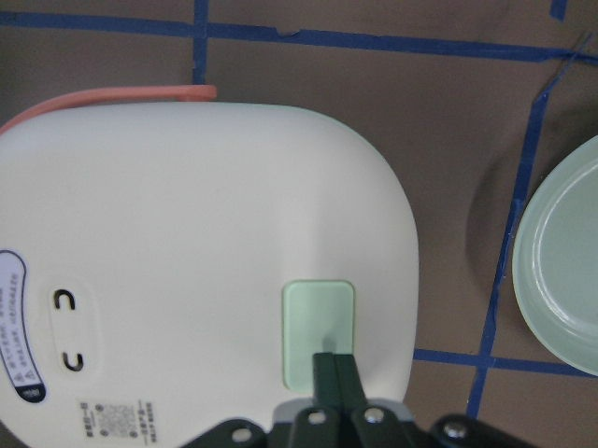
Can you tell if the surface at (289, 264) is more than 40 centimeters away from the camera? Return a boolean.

false

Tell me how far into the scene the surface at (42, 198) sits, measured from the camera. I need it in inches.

It's roughly 6.0 inches from the lens.

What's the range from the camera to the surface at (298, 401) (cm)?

About 15.2 centimeters.

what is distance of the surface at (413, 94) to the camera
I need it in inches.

Roughly 12.2 inches.

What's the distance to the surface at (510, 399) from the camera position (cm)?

I'd say 36.2 centimeters.

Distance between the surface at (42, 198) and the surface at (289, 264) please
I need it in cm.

The distance is about 9.0 centimeters.

